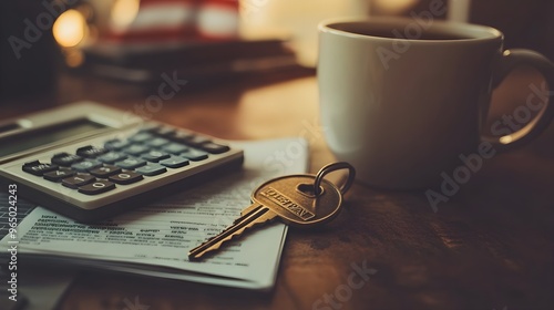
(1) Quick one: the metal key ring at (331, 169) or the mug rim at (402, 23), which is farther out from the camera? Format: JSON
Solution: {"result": "mug rim"}
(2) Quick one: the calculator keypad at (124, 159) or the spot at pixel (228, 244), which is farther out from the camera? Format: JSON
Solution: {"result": "calculator keypad at (124, 159)"}
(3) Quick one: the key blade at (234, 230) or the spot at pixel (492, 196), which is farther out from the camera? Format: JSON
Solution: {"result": "spot at pixel (492, 196)"}
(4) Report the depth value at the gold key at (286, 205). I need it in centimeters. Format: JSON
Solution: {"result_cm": 29.4}
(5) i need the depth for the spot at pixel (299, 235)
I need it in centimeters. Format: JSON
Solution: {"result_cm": 28.4}
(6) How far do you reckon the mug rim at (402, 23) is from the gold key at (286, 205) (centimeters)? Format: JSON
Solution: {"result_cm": 11.3}
